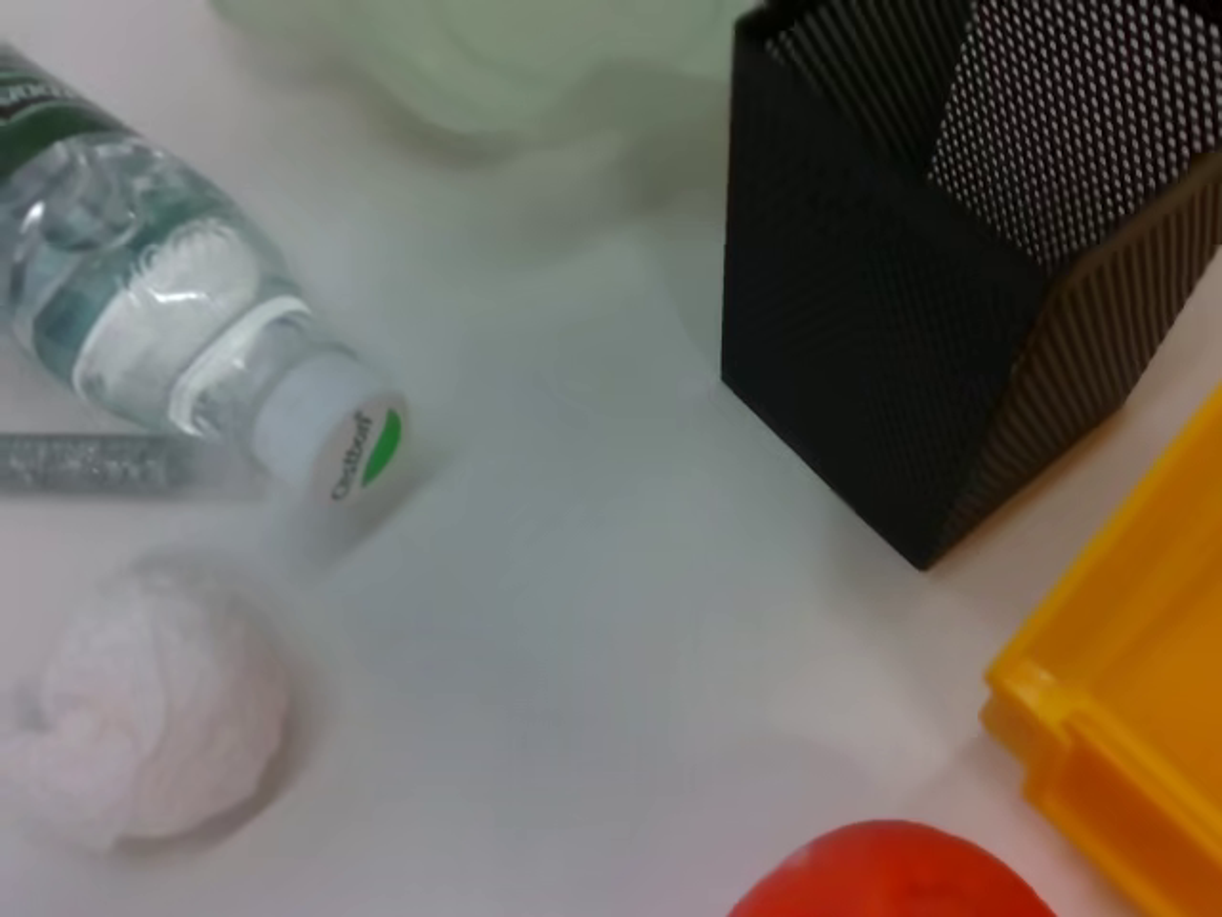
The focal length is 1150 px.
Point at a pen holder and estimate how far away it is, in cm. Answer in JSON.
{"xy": [898, 285], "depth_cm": 20.0}
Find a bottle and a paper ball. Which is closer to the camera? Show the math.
Bottle: at (165, 304), depth ≈ 25.6 cm
Paper ball: at (146, 736), depth ≈ 21.8 cm
Compare the depths: 21.8 < 25.6
Answer: paper ball
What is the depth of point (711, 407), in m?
0.29
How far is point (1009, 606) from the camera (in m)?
0.26
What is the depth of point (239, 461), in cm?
29.1
